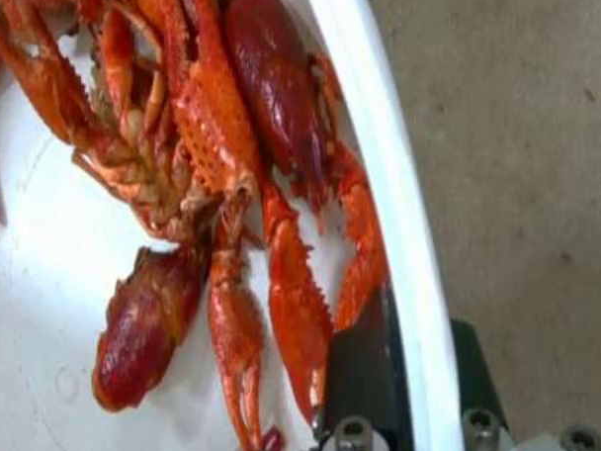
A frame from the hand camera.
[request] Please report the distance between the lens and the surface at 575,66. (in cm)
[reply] 60.2 centimeters
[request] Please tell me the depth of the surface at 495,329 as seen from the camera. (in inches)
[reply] 25.8 inches
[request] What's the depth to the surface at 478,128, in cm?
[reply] 64.9 centimeters
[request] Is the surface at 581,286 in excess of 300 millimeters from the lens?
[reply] yes
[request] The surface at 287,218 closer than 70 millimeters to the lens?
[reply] no
